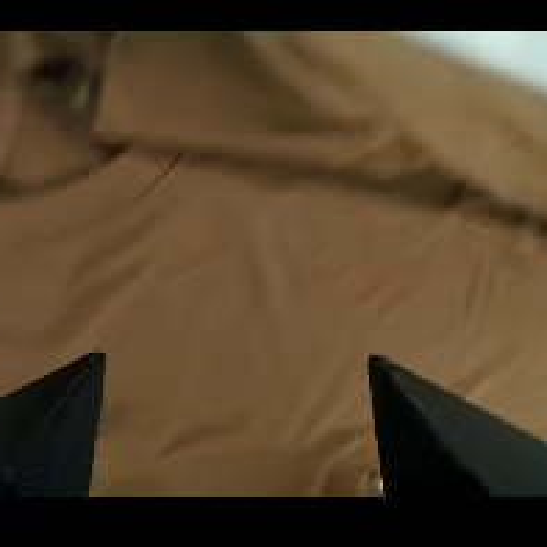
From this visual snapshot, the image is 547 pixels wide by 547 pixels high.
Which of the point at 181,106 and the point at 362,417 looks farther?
the point at 362,417

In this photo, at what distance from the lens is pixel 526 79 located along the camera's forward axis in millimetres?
447

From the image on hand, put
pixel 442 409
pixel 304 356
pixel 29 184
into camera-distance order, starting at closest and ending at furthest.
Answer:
pixel 442 409, pixel 29 184, pixel 304 356

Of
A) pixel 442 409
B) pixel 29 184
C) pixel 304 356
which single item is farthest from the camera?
pixel 304 356

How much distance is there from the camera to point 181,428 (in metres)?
0.35

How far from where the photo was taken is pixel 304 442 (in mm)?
406

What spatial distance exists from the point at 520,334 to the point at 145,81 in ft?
1.14

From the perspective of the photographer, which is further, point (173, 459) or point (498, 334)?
point (498, 334)

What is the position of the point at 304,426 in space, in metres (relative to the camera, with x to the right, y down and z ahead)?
(0.018, 0.092, 0.403)

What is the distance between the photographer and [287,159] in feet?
1.16

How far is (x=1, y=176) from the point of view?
271 mm

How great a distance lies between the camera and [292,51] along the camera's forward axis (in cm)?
33.9

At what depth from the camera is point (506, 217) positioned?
47.0cm

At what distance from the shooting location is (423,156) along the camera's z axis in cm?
41.1

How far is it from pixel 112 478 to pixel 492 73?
33.3 centimetres

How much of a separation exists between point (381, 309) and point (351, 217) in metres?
0.07

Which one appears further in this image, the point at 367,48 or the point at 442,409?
the point at 367,48

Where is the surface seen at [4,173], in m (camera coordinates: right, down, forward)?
(-0.111, -0.041, 0.271)

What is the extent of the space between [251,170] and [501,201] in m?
0.21

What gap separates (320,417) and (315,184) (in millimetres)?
144

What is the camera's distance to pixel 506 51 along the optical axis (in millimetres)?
431

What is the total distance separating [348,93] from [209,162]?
0.308 feet

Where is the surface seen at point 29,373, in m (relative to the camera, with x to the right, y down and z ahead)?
(-0.111, 0.045, 0.298)
